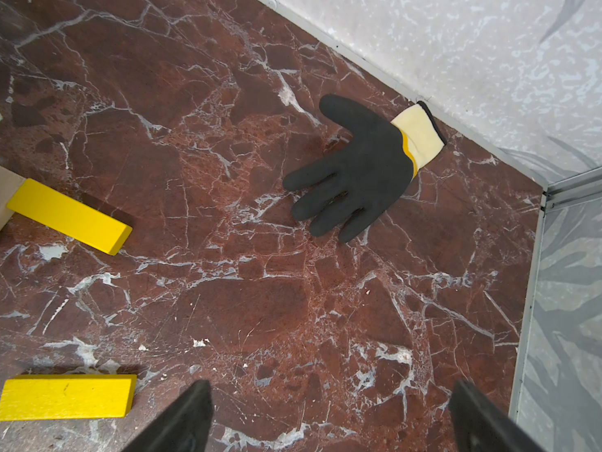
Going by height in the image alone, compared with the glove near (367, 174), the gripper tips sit lower.
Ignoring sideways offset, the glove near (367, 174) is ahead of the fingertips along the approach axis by 11.0 inches.
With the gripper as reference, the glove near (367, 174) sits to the right.
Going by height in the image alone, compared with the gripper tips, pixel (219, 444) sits lower.
